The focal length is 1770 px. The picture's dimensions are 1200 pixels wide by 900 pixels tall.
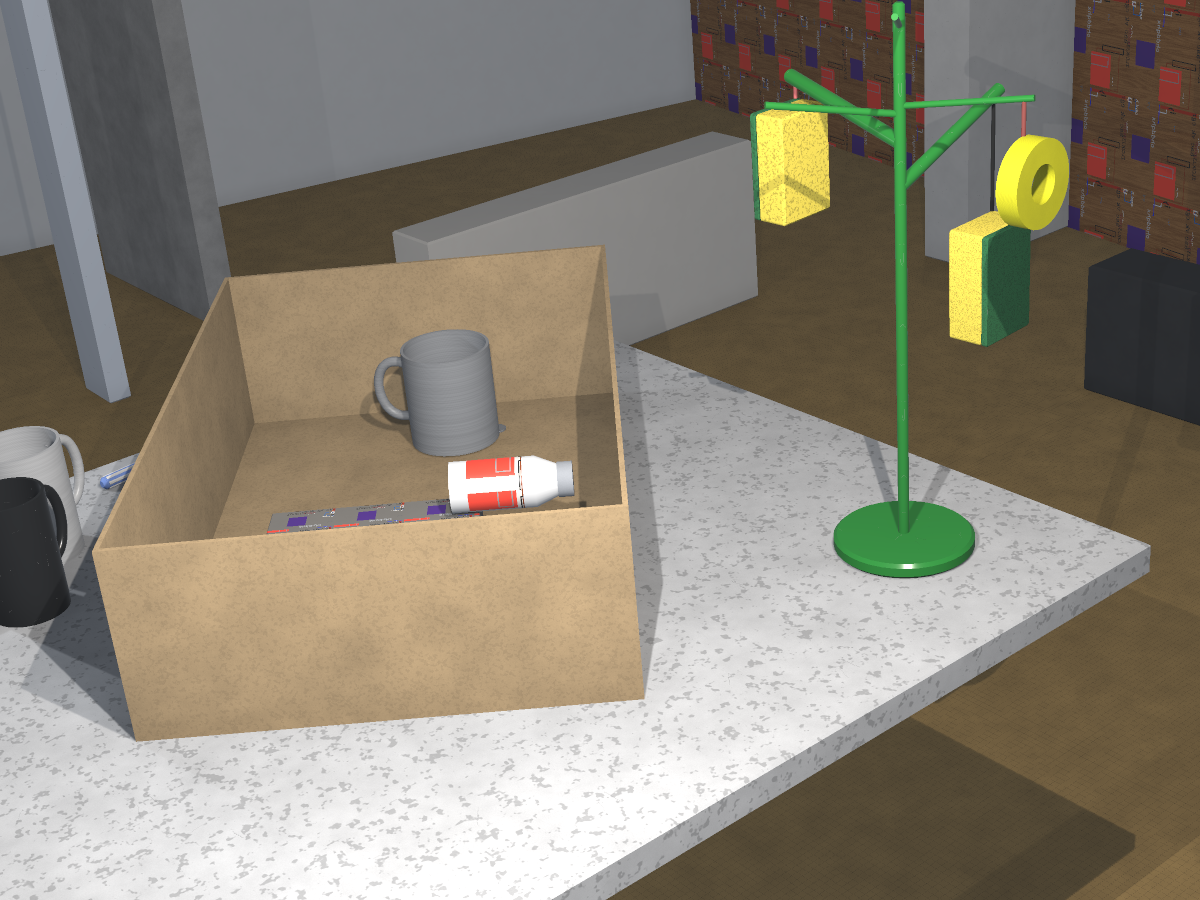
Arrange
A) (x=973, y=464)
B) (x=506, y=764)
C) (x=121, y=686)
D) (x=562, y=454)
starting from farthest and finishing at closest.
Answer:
(x=973, y=464), (x=562, y=454), (x=121, y=686), (x=506, y=764)

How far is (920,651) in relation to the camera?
4.640 feet

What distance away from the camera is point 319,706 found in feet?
4.53

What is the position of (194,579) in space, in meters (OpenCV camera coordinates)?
(-0.304, 0.097, 1.329)

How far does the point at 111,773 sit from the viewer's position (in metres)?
1.35

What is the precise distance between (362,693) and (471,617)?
4.31 inches

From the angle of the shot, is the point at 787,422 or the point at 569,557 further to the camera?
the point at 787,422

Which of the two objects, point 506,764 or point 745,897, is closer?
point 506,764

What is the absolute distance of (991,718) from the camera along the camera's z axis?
2.42m

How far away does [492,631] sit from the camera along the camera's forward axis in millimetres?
1355

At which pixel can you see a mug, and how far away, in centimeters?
(445, 392), 177.5 centimeters

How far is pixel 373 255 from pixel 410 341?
2.65 m

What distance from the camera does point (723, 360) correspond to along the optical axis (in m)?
3.63

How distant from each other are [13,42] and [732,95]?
2.47 metres

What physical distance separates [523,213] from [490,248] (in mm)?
99

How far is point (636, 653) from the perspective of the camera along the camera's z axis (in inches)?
53.81

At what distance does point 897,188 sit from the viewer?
1427 millimetres

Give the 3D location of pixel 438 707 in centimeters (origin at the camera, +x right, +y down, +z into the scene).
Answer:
(-12.6, 20.1, 138.3)
